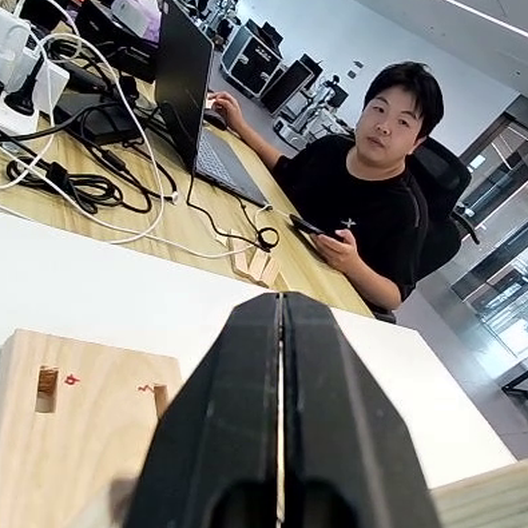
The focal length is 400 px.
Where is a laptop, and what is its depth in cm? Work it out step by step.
Pixel: (182, 114)
Edges: (163, 12), (225, 189)
Size in pixels = sqrt((225 - 163)**2 + (189 - 12)**2) = 188 px
Physical size ~ 43.1 cm
Depth = focal length * physical size / size in pixels = 400 * 43.1 / 188 = 91.7 cm
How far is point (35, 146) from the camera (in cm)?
51.8
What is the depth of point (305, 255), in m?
0.93
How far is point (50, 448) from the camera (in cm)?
25.6
